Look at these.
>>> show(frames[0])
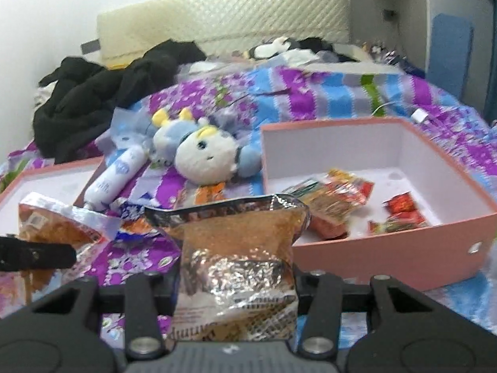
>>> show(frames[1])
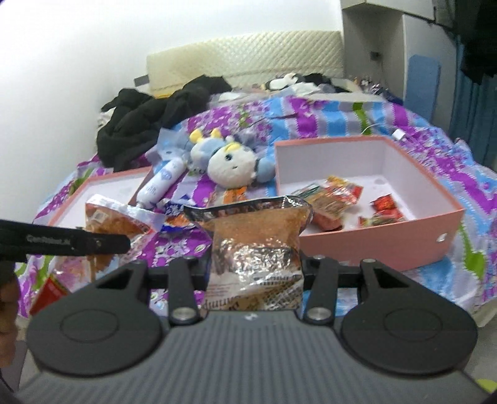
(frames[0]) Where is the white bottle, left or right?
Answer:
left
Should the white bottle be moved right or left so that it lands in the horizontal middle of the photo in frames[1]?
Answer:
right
